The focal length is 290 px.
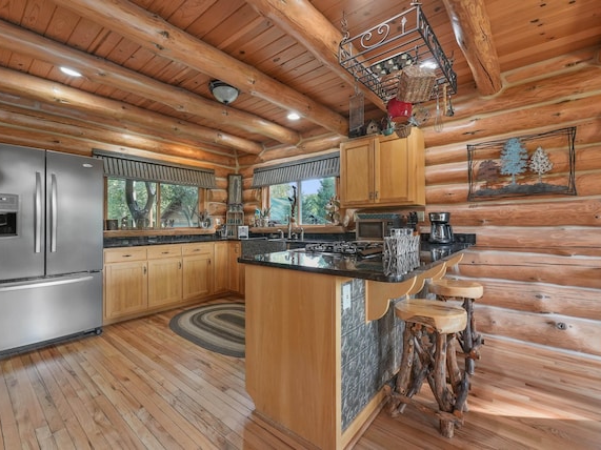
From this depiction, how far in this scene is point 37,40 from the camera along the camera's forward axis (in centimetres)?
212

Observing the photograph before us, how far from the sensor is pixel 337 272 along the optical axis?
1373 mm

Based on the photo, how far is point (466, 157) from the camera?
3122 mm

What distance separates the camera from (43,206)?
2.81 meters

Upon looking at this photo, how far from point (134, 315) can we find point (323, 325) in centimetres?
331

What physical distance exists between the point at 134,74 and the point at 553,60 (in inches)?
153

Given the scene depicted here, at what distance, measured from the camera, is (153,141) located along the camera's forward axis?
4.40 m

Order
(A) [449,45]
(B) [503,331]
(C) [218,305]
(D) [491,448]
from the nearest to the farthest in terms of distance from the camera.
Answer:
(D) [491,448], (A) [449,45], (B) [503,331], (C) [218,305]

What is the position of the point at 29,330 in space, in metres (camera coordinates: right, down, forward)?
(-2.70, 1.06, 2.74)

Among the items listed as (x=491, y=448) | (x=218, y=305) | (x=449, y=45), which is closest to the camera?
(x=491, y=448)

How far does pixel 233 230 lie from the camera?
546 cm

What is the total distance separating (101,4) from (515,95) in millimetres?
3500

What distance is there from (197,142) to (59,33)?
9.26 ft

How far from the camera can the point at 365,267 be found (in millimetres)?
1450

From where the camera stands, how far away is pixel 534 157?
2734 millimetres

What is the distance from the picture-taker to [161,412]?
6.21 ft

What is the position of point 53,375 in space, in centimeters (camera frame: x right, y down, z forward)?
(-208, 127, 231)

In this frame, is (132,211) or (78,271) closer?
(78,271)

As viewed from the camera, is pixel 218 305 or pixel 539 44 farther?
pixel 218 305

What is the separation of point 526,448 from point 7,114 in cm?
553

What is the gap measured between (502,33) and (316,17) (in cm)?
154

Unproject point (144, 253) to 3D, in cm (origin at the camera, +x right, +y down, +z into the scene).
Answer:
(-215, 40, 384)

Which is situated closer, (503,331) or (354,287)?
(354,287)
